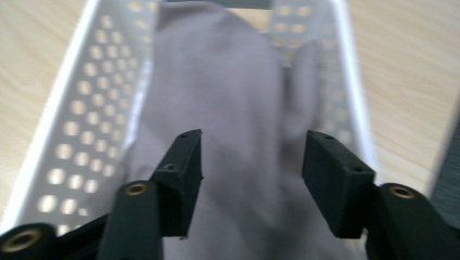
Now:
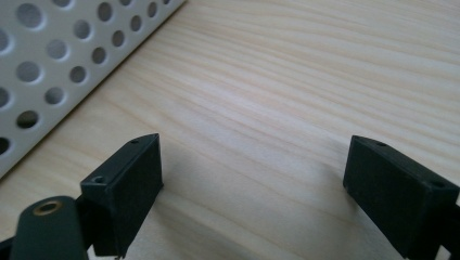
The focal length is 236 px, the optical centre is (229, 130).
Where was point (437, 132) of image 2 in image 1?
hidden
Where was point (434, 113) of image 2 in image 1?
hidden
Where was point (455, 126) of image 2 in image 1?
hidden
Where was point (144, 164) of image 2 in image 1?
on the gripper
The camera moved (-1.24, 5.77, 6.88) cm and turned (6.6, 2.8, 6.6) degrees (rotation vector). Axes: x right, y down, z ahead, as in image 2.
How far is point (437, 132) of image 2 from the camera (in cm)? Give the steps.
Match in image 1: hidden, so can't triangulate
Estimated depth ≈ 11.2 cm
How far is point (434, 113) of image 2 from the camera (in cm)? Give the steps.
Match in image 1: hidden, so can't triangulate
Estimated depth ≈ 11.7 cm
